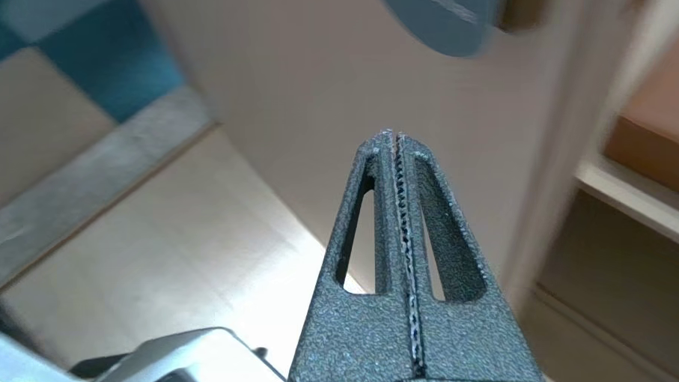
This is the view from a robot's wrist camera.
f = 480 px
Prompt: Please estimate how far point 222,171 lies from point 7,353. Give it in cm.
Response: 89.8

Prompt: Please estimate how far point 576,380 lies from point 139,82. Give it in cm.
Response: 152.1

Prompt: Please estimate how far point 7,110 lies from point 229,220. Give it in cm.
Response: 98.0

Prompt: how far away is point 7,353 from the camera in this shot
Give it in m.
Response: 0.482

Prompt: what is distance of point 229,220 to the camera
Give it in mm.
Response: 1263

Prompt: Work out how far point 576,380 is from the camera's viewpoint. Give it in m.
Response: 0.942

